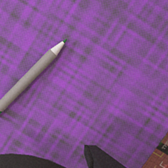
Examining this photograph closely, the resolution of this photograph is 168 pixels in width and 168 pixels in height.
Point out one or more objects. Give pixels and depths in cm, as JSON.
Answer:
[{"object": "pen", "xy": [26, 80], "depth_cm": 20.3}]

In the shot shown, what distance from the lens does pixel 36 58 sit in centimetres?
20.8

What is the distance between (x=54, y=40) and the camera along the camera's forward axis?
0.206 m

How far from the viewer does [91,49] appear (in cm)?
21.3

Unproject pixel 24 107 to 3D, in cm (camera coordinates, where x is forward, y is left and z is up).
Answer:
(21.8, 5.5, -2.2)

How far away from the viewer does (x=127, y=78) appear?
0.733 ft

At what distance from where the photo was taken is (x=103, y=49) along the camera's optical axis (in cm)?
21.4

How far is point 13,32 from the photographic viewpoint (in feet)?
0.655

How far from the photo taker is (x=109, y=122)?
9.14 inches

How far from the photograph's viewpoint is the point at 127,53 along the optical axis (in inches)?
8.56
